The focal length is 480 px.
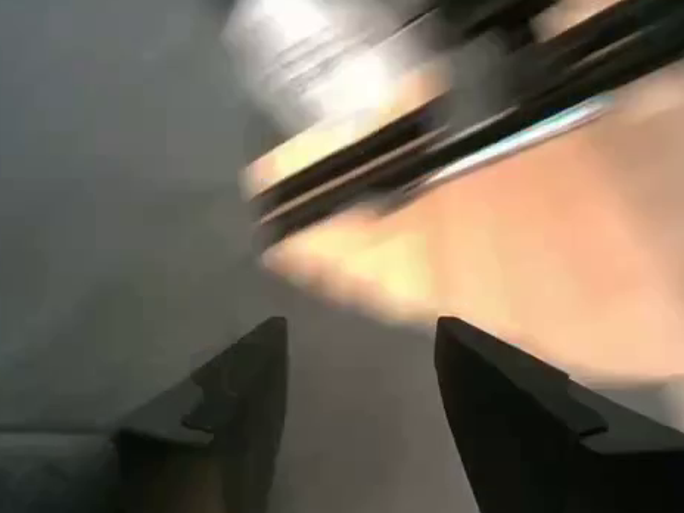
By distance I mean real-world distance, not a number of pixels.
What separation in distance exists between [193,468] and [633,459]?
0.144 feet

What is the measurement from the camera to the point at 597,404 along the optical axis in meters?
0.067

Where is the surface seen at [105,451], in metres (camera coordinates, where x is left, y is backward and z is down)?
(0.018, -0.034, 0.015)

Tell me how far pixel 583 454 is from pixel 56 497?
54 mm

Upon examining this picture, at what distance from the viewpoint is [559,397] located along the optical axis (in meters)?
0.069

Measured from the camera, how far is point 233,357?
0.264 feet

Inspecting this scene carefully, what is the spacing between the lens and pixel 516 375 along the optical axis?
3.00 inches

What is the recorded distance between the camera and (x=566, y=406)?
0.217 ft

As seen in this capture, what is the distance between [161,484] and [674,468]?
1.78 inches

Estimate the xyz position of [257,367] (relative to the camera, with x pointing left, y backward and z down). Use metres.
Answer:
(0.014, -0.077, 0.018)

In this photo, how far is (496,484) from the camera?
0.078 meters

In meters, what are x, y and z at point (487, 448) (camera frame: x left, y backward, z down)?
(-0.024, -0.081, 0.032)

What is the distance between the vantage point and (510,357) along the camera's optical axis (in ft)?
0.272

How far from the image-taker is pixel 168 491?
0.133ft

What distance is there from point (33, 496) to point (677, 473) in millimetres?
54

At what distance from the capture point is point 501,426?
0.075m
